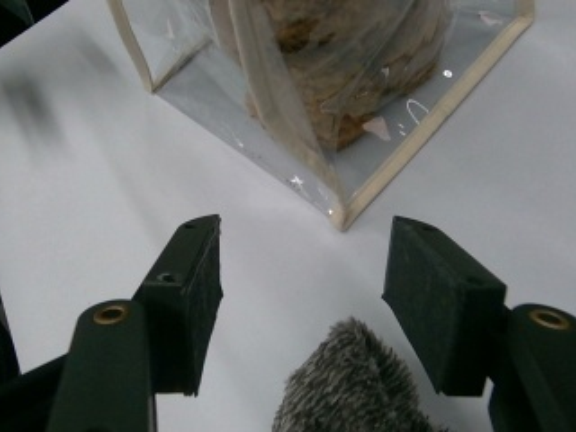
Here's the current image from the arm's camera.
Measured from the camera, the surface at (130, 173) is 31.7 cm away.
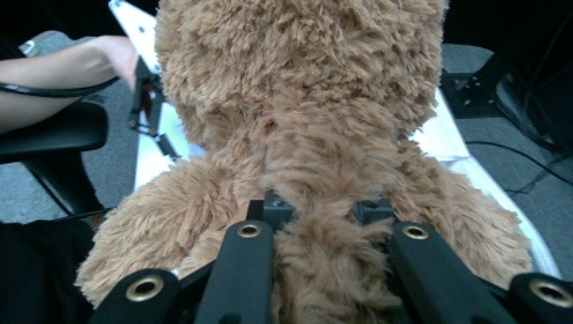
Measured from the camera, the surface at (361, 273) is 7.7 cm away.
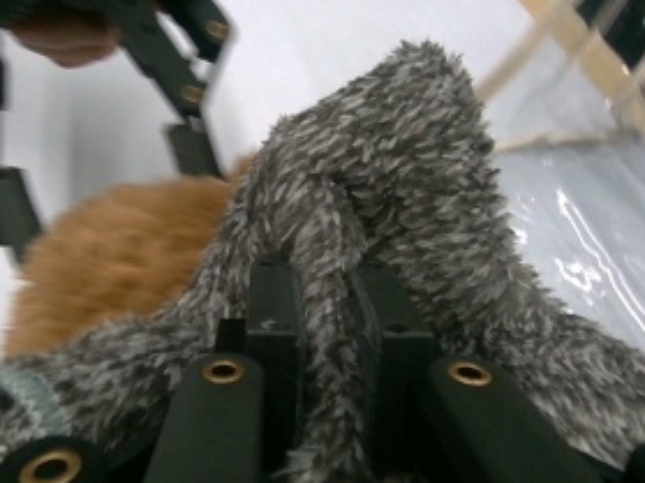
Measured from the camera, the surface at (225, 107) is 32.6 cm away.
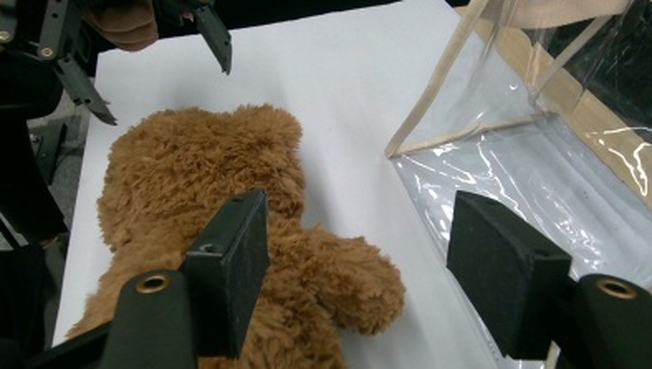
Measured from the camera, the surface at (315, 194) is 33.7 cm away.
